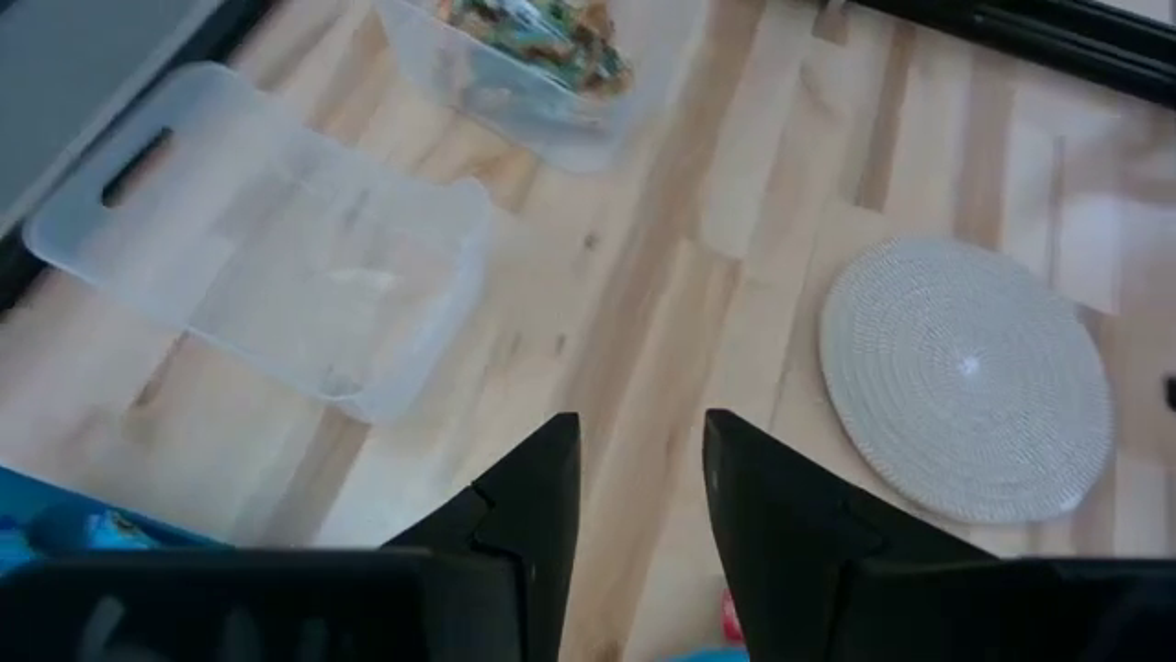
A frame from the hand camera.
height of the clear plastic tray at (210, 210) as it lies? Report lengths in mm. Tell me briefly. The clear plastic tray at (210, 210) stands 73mm high.
